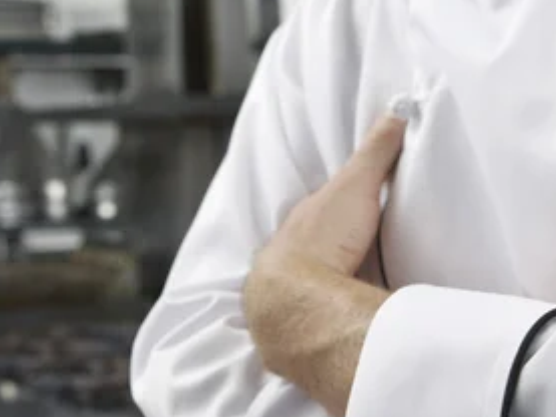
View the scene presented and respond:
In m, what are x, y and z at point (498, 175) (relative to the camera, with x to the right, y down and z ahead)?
(0.14, -0.02, 0.91)

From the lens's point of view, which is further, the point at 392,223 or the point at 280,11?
the point at 280,11

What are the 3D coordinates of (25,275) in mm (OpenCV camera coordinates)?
(-469, 125, 2638)

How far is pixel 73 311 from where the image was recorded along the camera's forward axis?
2.50m

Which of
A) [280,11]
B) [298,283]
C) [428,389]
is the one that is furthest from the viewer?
[280,11]

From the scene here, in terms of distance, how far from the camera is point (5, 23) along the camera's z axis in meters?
2.86

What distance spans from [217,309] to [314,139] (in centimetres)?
16

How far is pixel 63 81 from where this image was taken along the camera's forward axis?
2621 millimetres

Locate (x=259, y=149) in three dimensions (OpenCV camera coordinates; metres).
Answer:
(-0.01, -0.04, 1.07)

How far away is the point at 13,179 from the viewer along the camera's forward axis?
108 inches

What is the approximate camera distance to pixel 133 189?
2.32m

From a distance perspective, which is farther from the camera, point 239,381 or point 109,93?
point 109,93

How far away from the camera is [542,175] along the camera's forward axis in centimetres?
88

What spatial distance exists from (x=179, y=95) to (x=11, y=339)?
0.62 m

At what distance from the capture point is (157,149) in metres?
2.21

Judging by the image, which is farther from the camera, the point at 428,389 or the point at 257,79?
the point at 257,79

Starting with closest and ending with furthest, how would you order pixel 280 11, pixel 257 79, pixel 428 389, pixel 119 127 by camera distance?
pixel 428 389 < pixel 257 79 < pixel 280 11 < pixel 119 127

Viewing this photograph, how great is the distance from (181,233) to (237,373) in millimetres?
1199

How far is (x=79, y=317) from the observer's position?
247 centimetres

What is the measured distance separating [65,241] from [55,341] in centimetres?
23

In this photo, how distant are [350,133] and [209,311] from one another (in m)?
0.17

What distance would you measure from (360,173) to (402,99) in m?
0.06

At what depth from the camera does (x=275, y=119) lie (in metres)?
1.07
